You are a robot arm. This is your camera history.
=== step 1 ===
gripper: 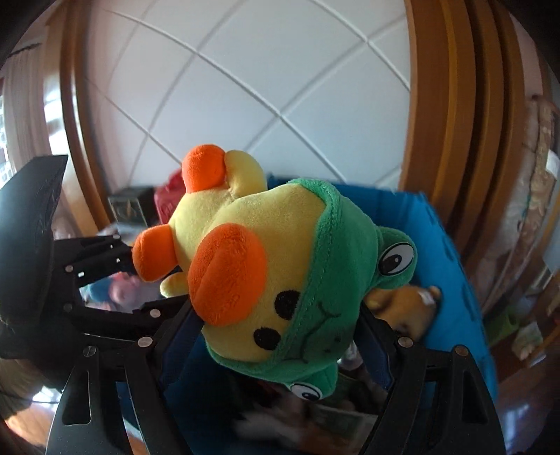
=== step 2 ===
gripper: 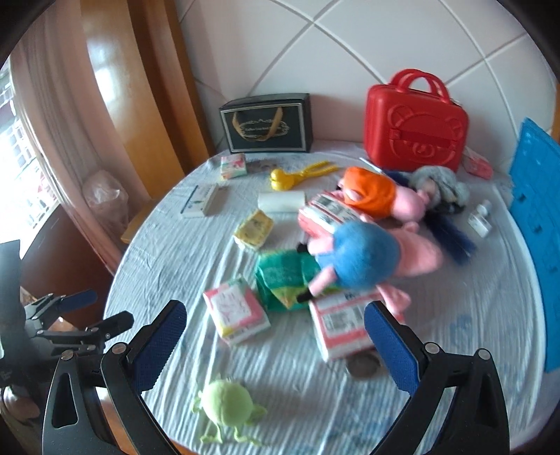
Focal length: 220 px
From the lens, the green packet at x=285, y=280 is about 321 millimeters away.
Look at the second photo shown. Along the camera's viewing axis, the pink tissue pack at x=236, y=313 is 289 millimeters out.
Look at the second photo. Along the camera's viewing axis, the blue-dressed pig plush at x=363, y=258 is 240 millimeters out.
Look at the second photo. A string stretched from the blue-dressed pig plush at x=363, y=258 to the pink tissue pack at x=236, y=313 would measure 186 millimeters.
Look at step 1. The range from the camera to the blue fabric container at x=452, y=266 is 255 millimeters.
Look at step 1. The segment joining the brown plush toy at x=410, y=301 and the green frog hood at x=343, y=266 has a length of 261 millimeters.
